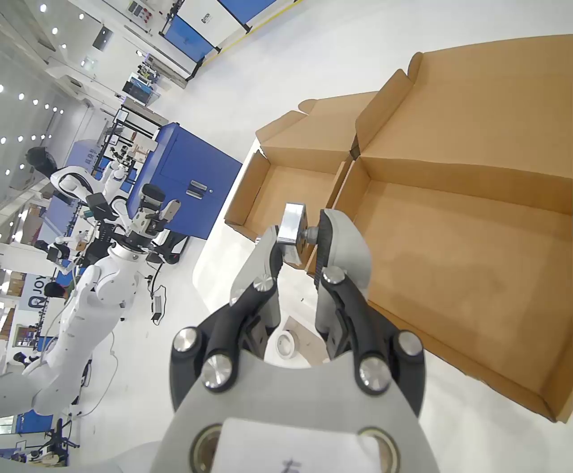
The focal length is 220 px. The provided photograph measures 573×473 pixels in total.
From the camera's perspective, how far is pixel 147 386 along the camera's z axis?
6.621ft

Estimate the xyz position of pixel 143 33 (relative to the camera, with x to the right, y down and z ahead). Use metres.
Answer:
(-2.923, -3.637, 3.783)

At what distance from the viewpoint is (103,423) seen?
2.376m

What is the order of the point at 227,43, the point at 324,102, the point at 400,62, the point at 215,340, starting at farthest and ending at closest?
1. the point at 227,43
2. the point at 400,62
3. the point at 324,102
4. the point at 215,340

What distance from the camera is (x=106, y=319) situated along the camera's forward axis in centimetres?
47.0

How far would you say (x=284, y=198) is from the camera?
55.6cm

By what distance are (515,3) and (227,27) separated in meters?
4.368

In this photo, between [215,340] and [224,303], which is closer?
[215,340]

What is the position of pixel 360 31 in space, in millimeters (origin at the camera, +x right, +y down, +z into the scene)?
(547, -1601, 1740)

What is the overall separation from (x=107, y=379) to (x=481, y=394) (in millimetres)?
4202

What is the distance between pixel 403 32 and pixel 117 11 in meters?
5.023

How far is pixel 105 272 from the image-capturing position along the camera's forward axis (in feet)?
1.499

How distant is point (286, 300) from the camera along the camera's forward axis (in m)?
0.451

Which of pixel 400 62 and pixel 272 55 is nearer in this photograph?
pixel 400 62

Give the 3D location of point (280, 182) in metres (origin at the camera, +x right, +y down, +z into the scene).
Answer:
(-0.035, -0.114, 0.589)

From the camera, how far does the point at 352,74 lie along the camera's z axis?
5.307ft

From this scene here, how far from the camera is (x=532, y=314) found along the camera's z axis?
0.222 metres

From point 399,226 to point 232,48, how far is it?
5.156 meters

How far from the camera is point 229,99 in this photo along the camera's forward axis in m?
3.109

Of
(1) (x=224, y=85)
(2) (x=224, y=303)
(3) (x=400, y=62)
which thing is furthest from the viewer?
(1) (x=224, y=85)

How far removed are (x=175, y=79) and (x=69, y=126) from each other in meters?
2.665

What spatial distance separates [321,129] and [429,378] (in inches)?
19.45

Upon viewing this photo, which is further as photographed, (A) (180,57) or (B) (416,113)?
(A) (180,57)
